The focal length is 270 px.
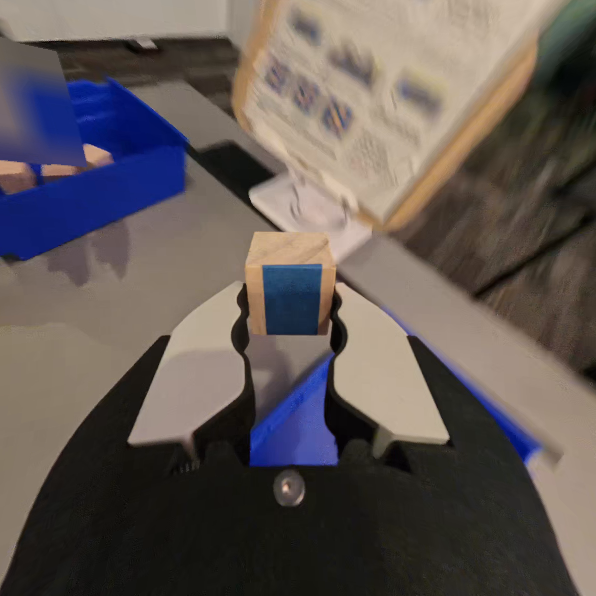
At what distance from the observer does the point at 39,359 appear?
0.311 meters

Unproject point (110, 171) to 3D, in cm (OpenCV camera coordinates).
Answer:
(-25.5, -17.3, 36.4)

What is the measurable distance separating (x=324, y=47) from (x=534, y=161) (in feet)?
12.373

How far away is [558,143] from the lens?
343.5 centimetres

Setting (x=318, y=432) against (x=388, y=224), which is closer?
(x=318, y=432)

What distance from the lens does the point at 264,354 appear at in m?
0.375

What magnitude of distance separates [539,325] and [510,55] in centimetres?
179.7

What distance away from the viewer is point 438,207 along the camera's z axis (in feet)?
6.607

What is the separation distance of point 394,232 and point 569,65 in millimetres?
5587

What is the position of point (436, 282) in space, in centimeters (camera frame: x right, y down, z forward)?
(26.7, -3.0, 52.7)

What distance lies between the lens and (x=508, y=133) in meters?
3.261

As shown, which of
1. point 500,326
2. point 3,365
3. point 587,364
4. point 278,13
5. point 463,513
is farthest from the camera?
point 587,364

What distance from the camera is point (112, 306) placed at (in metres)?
0.362

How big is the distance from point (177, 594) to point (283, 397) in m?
0.324

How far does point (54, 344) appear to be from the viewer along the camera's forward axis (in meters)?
0.323

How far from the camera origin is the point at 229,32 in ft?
9.183

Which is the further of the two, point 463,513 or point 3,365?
point 3,365
